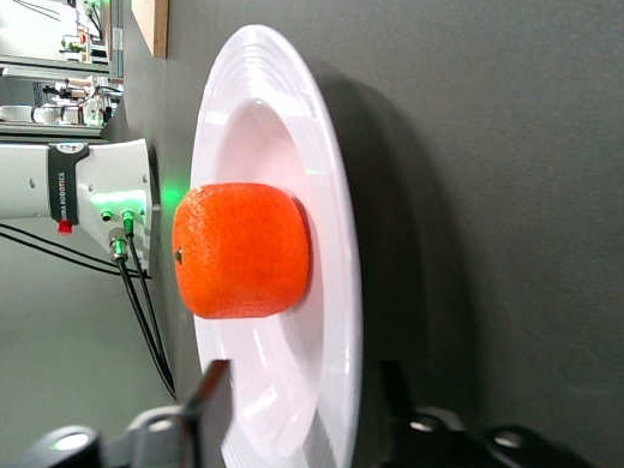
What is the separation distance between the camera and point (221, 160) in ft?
0.844

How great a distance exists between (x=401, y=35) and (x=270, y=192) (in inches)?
3.37

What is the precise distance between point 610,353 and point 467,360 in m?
0.045

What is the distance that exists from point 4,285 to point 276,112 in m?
0.756

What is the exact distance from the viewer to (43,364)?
0.676 m

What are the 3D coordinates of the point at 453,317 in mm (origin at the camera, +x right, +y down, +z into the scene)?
(44, 26, 143)

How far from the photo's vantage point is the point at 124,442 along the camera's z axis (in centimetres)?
11.3

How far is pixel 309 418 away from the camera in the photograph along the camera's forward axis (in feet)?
0.628

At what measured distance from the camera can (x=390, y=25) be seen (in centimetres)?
16.4

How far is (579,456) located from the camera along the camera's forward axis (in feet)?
0.352

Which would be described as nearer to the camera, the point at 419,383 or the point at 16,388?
the point at 419,383

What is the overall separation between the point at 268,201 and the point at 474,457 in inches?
5.08

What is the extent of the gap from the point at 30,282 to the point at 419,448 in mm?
827

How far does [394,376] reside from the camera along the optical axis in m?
0.144

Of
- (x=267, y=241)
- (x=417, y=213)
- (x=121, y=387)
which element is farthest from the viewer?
(x=121, y=387)

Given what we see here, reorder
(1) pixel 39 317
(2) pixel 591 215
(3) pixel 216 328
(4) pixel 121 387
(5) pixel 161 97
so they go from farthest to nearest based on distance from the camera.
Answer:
(1) pixel 39 317 → (4) pixel 121 387 → (5) pixel 161 97 → (3) pixel 216 328 → (2) pixel 591 215

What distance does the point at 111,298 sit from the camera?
31.07 inches

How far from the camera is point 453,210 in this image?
14.1cm

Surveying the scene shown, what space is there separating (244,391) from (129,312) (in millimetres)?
589

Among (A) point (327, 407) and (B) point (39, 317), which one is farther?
(B) point (39, 317)

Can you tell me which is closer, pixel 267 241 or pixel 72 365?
pixel 267 241

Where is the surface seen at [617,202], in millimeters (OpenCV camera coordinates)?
(65, -7, 96)

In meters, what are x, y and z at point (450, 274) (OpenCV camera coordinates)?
(0.043, 0.012, 0.143)
